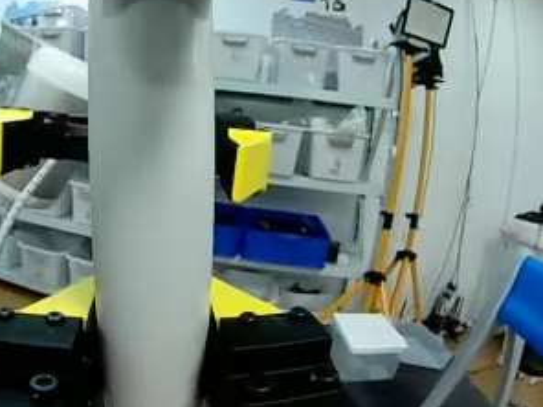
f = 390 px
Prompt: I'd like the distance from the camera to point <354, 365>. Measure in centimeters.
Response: 56.6 cm

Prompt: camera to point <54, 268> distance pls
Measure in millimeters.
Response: 1865 mm

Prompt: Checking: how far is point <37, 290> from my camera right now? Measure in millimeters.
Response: 1891 mm

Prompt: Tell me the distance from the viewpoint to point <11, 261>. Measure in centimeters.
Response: 195.5 cm

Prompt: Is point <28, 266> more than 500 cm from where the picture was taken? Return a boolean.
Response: False

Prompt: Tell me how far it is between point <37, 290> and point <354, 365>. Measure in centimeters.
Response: 197.2 cm

